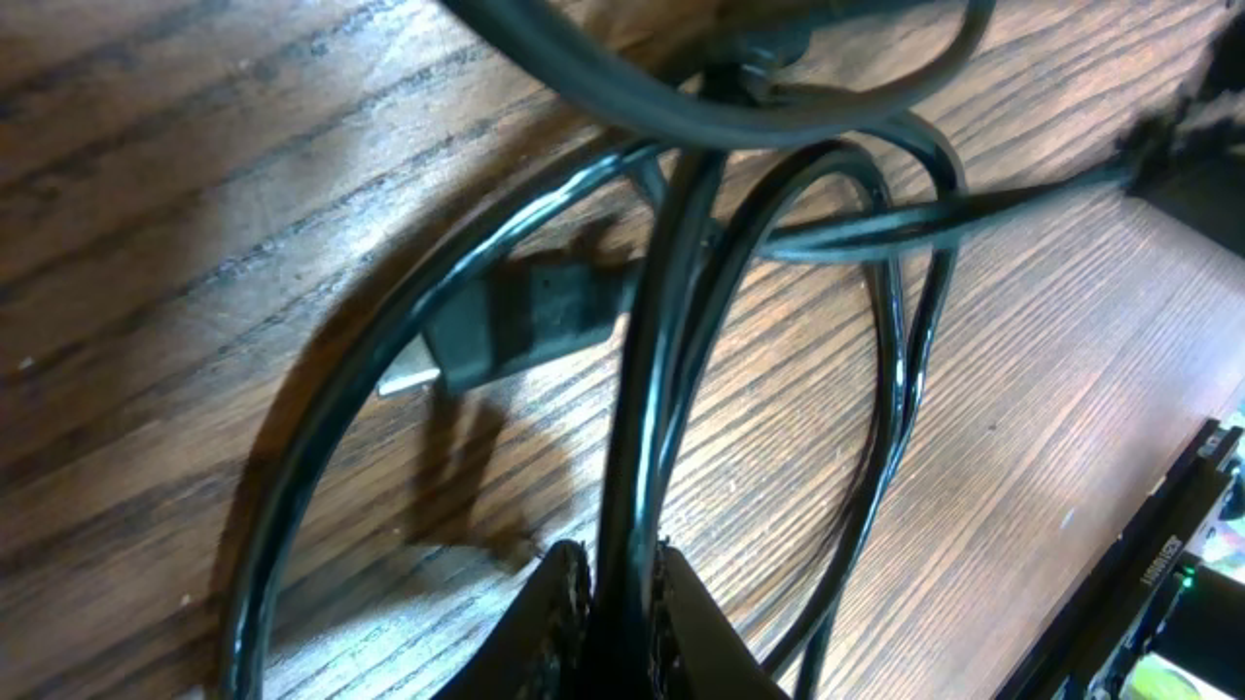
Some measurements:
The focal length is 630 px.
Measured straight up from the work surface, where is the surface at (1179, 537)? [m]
0.024
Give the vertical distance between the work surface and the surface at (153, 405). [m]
0.000
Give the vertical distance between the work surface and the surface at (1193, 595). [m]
0.044
